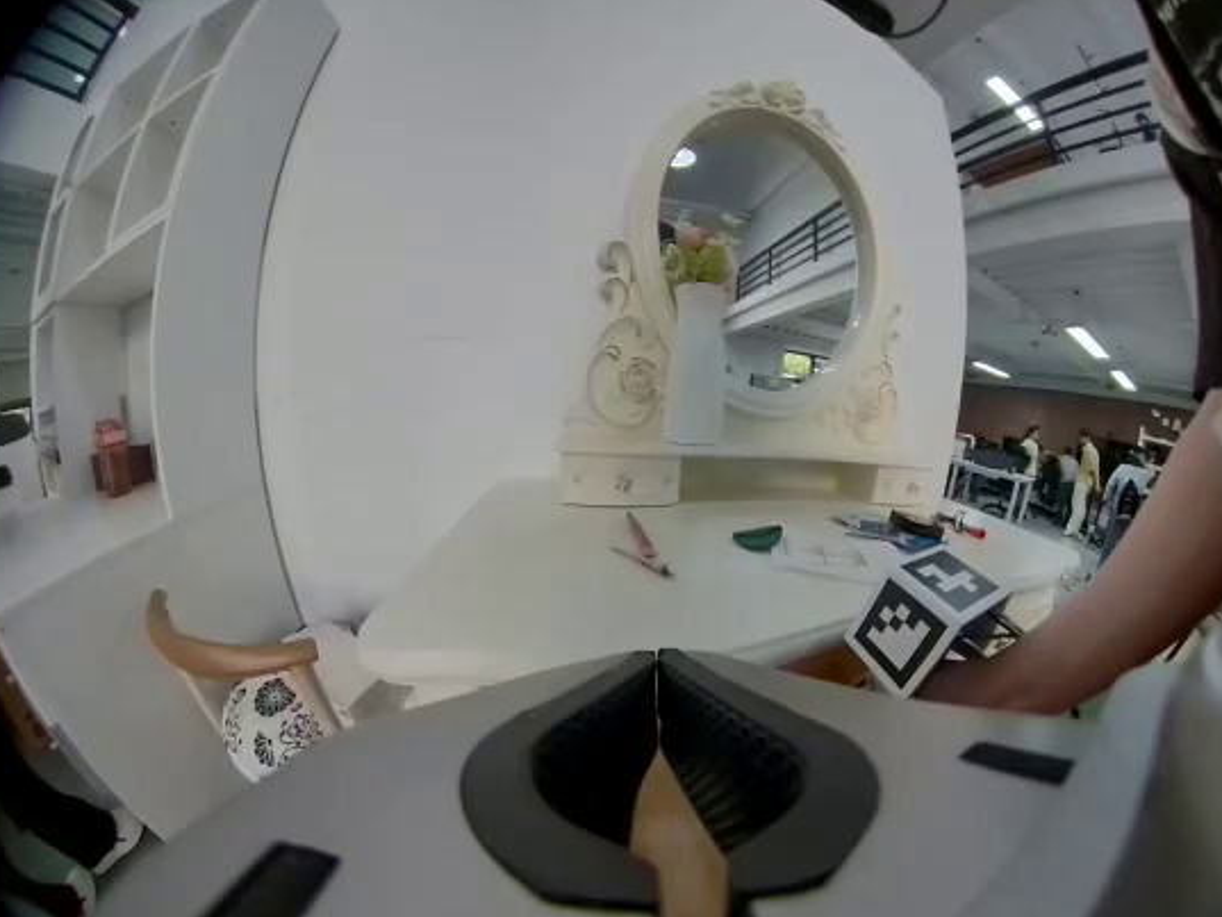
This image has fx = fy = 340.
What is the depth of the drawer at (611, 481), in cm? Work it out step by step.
True size ≈ 16.6 cm
Opposite edges: (562, 479), (678, 484)
Size in pixels = sqrt((678 - 562)^2 + (484 - 479)^2) = 116 px
Depth = focal length * true size / size in pixels = 340 * 16.6 / 116 = 48.7 cm
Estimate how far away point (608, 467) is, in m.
0.467
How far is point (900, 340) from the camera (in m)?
0.631
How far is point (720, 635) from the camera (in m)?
0.234
